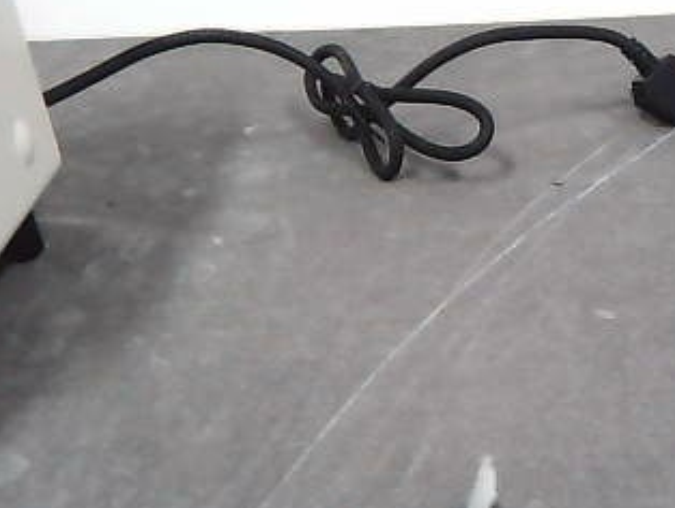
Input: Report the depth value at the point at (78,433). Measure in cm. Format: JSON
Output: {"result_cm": 34.3}
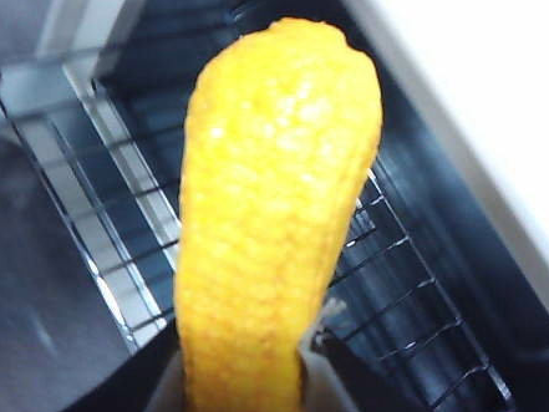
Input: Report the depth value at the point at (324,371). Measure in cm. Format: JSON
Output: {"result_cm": 10.3}
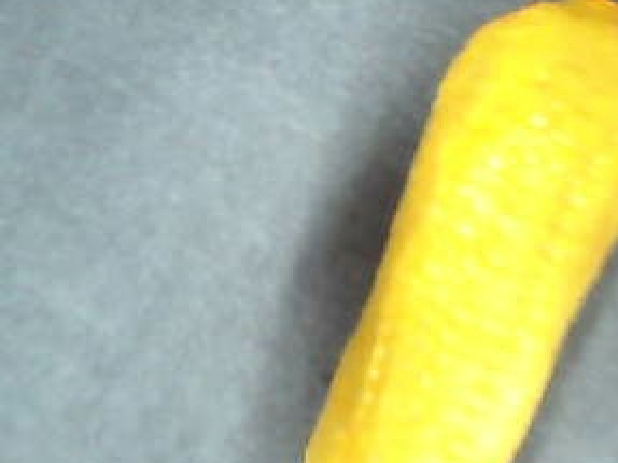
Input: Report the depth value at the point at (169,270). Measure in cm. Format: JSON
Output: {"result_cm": 20.9}
